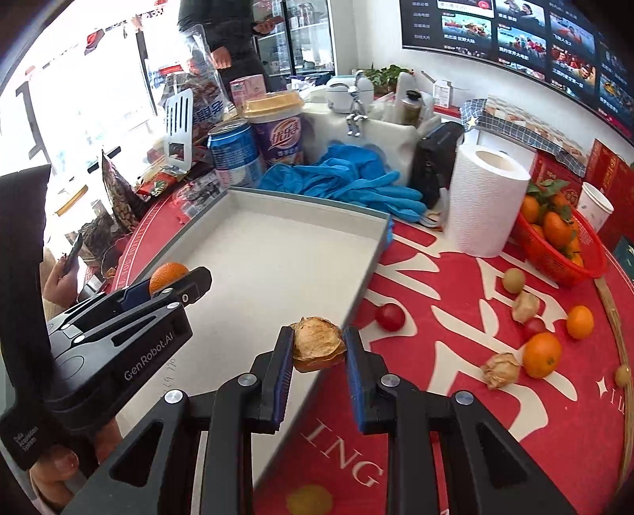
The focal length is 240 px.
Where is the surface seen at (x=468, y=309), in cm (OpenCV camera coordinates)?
(13.2, 3.4, 18.6)

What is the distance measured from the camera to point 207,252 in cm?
26.2

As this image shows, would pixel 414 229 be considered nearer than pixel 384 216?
No

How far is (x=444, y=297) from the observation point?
0.648 ft

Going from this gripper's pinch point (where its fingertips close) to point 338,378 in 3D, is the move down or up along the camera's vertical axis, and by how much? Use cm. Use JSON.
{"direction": "down", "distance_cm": 4.1}

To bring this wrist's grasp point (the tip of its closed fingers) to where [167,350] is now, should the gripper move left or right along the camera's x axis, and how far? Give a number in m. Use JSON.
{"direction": "left", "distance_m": 0.066}

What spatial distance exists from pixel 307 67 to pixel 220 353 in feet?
7.582

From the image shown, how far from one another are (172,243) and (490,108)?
5.249 feet

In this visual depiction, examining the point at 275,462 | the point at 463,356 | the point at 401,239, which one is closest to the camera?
the point at 275,462

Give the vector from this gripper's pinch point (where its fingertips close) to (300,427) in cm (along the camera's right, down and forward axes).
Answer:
(-1.4, 7.0, 1.3)

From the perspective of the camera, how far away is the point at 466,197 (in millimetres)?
193

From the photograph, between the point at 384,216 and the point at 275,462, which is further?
the point at 384,216

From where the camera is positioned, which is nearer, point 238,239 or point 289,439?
point 289,439

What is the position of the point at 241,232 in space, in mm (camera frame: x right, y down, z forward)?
(-92, -46, 276)

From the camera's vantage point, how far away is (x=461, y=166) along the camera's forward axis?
18.6cm

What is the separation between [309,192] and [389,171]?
0.342ft

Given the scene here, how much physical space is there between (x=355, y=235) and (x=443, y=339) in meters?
0.136

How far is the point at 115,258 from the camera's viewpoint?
0.360m

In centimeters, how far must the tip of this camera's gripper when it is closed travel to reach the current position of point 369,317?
7.6

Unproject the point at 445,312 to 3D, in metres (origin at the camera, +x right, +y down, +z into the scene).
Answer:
(0.108, 0.036, 0.188)

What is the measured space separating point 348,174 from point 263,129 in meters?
0.126

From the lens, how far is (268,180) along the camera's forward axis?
12.16 inches

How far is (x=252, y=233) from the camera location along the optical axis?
27.3 centimetres

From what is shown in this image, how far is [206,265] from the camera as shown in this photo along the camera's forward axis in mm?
247

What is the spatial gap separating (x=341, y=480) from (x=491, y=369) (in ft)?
0.419

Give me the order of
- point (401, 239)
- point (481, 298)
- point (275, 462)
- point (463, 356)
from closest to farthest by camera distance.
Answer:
point (275, 462) < point (463, 356) < point (481, 298) < point (401, 239)

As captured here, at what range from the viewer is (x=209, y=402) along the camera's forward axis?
0.068m
